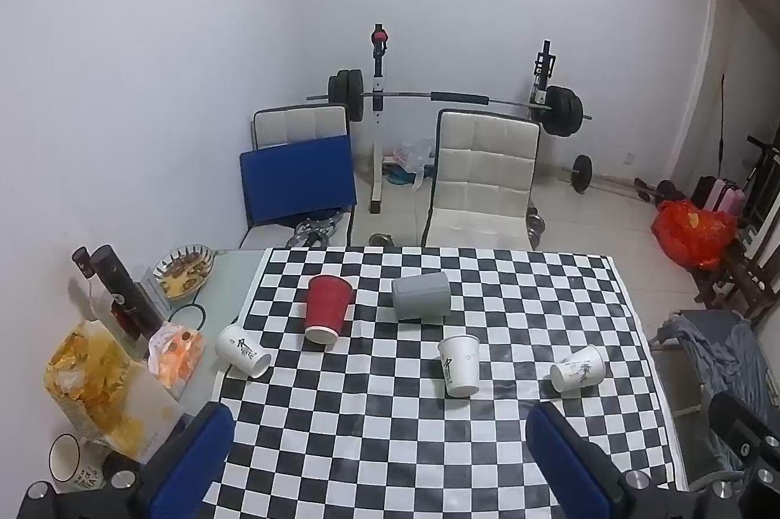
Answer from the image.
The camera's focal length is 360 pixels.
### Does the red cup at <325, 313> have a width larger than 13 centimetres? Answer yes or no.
No

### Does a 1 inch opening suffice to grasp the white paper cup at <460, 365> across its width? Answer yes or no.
No

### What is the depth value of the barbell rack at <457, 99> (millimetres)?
1850 millimetres

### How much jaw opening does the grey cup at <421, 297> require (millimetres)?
111 millimetres

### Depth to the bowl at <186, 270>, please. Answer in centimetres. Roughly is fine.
82 centimetres

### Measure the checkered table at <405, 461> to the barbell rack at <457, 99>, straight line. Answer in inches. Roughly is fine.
80 inches

